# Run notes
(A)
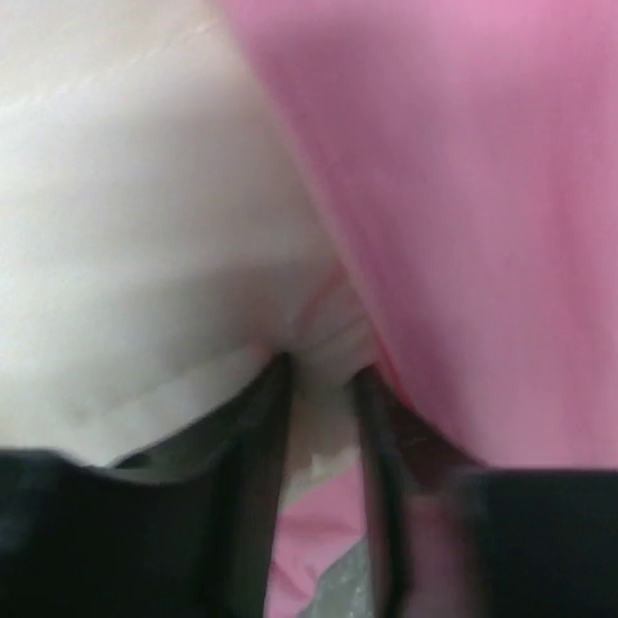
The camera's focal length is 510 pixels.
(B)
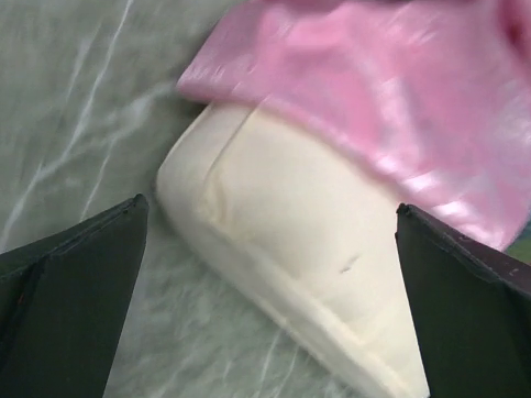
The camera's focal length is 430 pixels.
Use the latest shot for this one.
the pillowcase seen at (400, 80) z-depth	28 cm
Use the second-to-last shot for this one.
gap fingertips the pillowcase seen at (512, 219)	8 cm
